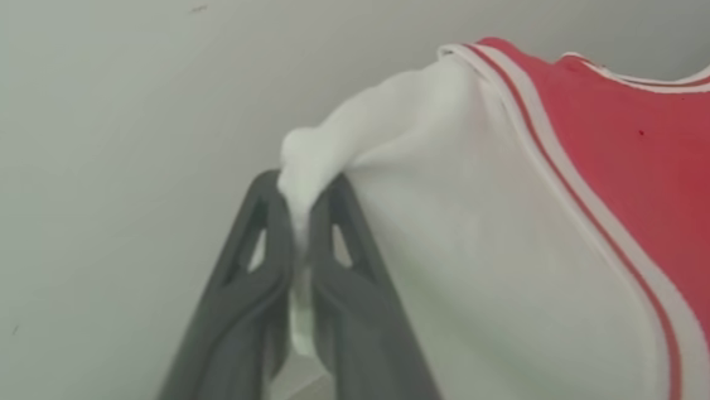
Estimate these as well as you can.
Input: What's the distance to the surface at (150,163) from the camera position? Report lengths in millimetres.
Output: ~386 mm.
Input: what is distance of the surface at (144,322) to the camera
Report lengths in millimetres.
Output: ~451 mm.
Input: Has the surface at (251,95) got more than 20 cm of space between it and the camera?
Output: Yes.
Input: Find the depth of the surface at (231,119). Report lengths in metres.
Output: ~0.386 m.
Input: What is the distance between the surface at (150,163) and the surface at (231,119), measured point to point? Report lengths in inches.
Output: ~2.3 in.
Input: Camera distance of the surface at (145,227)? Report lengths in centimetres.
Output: ~41.2 cm.
